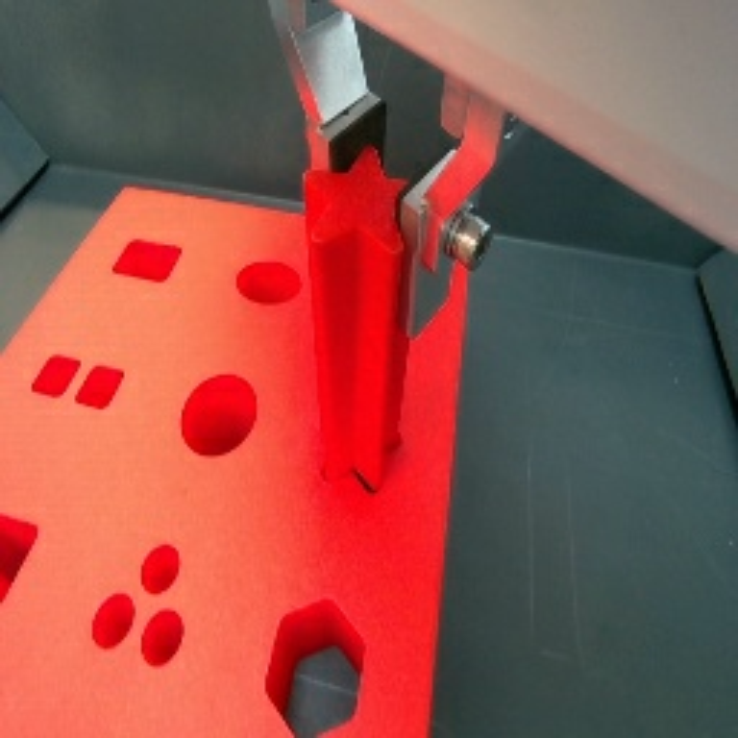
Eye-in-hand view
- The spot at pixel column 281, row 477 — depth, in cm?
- 19.3 cm
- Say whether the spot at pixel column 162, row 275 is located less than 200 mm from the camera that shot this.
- no
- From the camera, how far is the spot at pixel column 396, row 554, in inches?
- 6.9 in
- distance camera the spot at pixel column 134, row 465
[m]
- 0.195 m
